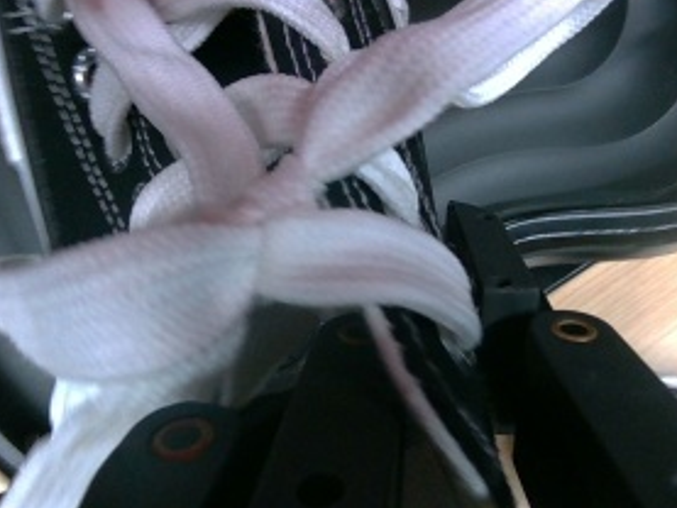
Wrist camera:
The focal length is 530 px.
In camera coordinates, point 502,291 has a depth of 84 millimeters.
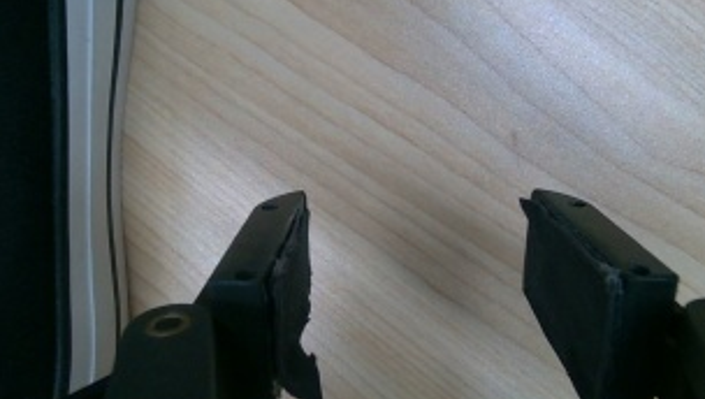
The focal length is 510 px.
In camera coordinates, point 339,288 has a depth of 145 millimeters.
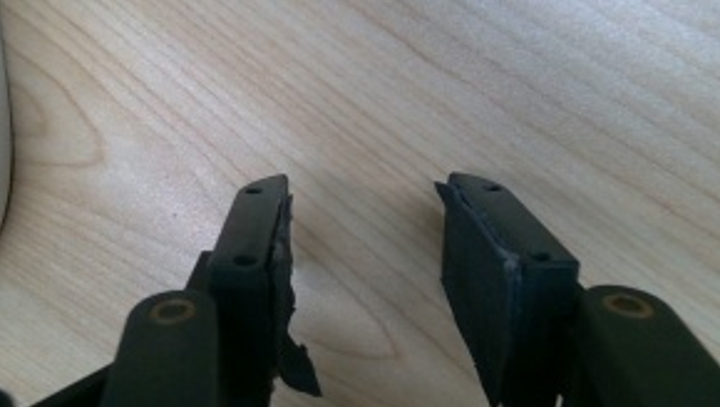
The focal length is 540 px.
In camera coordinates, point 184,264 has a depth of 115 millimeters.
